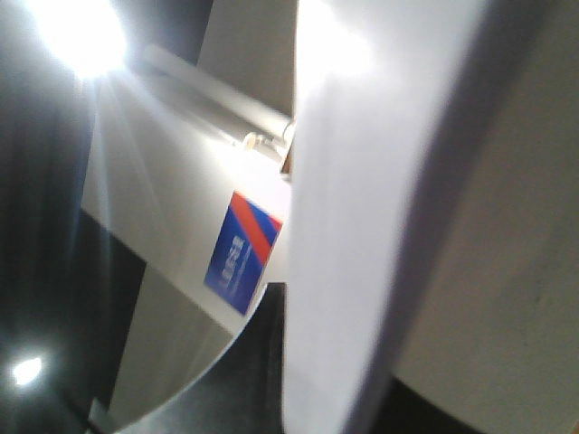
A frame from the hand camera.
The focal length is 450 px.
Seen from the camera, point x=248, y=205 lies further off than the paper at x=363, y=225 by about 202.9 cm.
Seen from the camera, point x=206, y=132 lies further off than point x=328, y=415 by about 211.8 cm.
Seen from the camera, point x=328, y=319 lies further off than point x=388, y=212 by about 4.0 cm.
